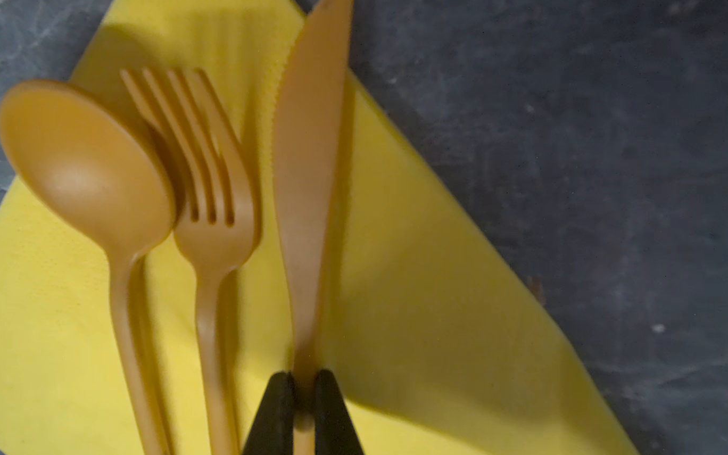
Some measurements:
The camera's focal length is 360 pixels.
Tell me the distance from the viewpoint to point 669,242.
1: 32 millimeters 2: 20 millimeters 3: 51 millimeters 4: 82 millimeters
4
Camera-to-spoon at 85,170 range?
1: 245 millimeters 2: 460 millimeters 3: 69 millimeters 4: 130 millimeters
3
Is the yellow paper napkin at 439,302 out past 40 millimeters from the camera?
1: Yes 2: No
1
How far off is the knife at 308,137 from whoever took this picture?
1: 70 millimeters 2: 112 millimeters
1
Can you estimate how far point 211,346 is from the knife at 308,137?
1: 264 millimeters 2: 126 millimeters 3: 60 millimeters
3
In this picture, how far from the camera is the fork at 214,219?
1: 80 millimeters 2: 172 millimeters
1
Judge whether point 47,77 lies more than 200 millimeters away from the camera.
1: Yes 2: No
2
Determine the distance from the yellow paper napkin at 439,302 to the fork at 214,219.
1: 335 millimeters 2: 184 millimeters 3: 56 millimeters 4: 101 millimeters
3
